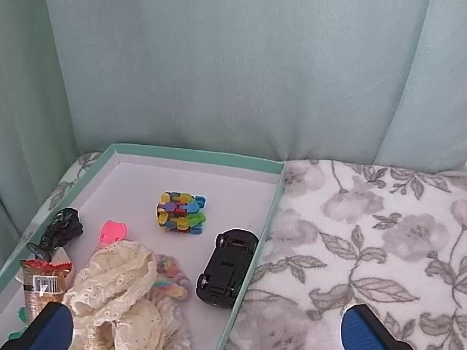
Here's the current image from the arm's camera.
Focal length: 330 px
how wide would u say the colourful link toy at column 179, row 212 is
Tell me briefly.
Somewhere near 1.8 inches.
Depth estimate for the colourful link toy at column 179, row 212, please. Tell me briefly.
It's about 11.9 inches away.
